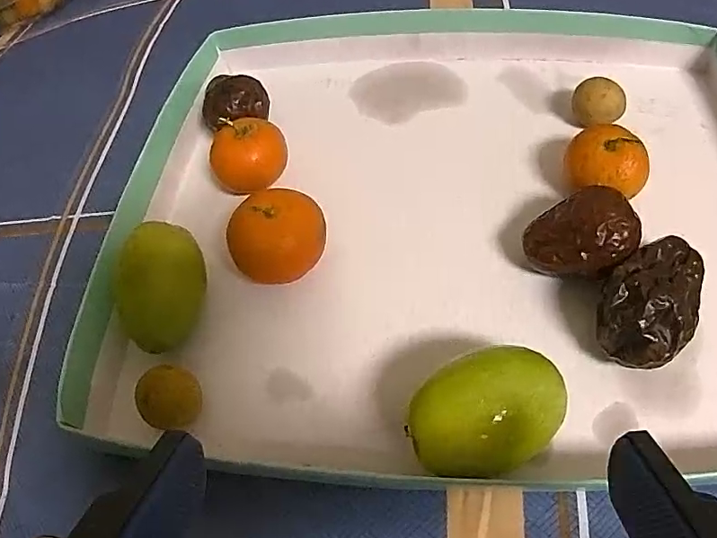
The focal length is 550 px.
How far does the camera sit from the green mango at 487,413?
6.0 inches
open gripper how much for the green mango at 487,413?
1.9 inches
Camera-to-small tan fruit at 597,101 range?
9.2 inches
